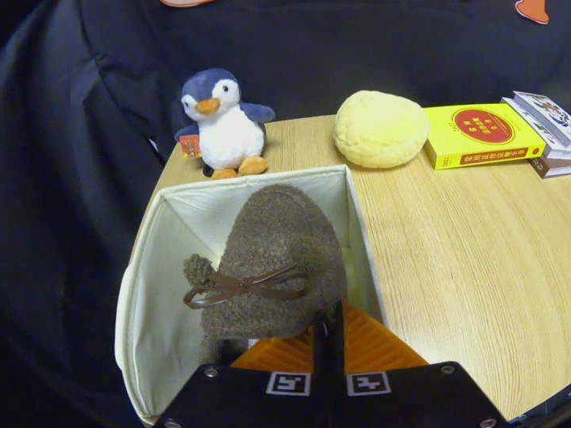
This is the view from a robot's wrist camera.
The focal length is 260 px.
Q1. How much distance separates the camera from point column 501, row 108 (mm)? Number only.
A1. 386

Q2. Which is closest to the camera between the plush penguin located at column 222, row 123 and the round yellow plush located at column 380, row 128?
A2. round yellow plush

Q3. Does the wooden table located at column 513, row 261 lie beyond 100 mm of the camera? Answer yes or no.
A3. yes

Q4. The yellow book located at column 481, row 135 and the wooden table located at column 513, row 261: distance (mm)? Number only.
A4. 283

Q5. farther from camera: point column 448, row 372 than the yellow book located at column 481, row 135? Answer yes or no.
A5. no

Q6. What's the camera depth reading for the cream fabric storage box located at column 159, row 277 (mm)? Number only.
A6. 221

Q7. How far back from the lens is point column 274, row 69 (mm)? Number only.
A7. 554

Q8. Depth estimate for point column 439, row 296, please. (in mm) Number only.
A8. 265

